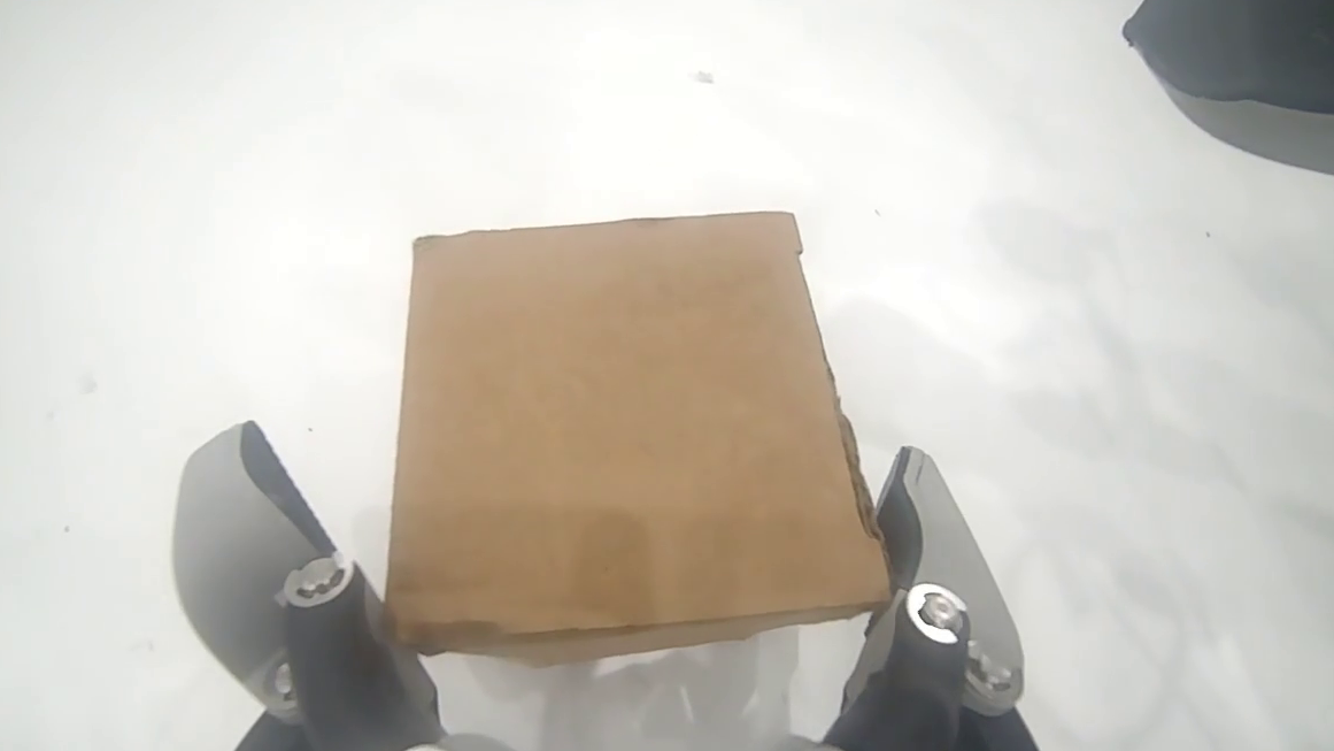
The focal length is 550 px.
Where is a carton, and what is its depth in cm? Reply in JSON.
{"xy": [622, 420], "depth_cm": 9.6}
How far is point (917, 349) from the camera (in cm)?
20.6
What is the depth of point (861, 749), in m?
0.064
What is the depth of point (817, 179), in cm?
23.6
